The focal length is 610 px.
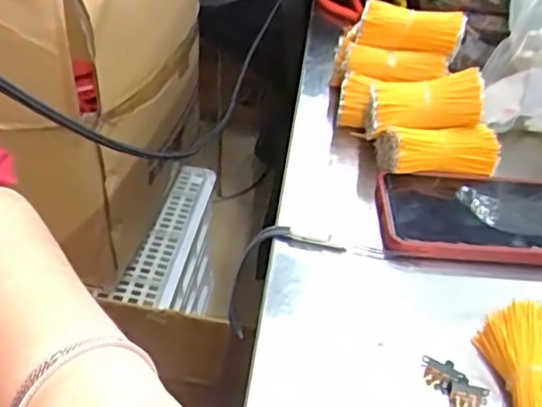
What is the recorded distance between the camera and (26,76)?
2.262 ft

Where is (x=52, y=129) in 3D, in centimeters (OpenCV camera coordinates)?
(-25.5, -8.7, 71.5)

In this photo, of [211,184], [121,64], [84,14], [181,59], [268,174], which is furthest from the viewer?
[268,174]

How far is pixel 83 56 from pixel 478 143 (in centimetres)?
43.9

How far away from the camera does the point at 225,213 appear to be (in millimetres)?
1590

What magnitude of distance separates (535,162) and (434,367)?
28.6cm

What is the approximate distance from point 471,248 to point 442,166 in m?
0.075

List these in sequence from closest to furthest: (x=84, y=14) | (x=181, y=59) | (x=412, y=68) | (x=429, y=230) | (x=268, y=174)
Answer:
(x=429, y=230) → (x=412, y=68) → (x=84, y=14) → (x=181, y=59) → (x=268, y=174)

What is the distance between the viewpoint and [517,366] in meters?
0.307

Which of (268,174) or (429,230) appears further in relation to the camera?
(268,174)

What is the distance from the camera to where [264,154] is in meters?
1.719

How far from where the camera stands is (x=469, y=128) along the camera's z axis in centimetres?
45.4

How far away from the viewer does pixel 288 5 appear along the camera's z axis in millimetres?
810

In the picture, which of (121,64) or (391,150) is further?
(121,64)

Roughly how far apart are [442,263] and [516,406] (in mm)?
111

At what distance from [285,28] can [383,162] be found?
2.434ft

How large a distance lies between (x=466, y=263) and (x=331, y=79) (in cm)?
23.4

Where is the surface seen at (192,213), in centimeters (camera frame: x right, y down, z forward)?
(-13.9, 1.8, 108.7)

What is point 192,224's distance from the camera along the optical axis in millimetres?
1077

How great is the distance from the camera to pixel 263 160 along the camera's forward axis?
1.731 meters

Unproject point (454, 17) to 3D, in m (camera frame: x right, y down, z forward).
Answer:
(0.150, -0.152, 0.499)

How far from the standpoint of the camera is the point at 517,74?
48.2 centimetres

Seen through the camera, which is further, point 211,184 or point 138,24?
point 211,184
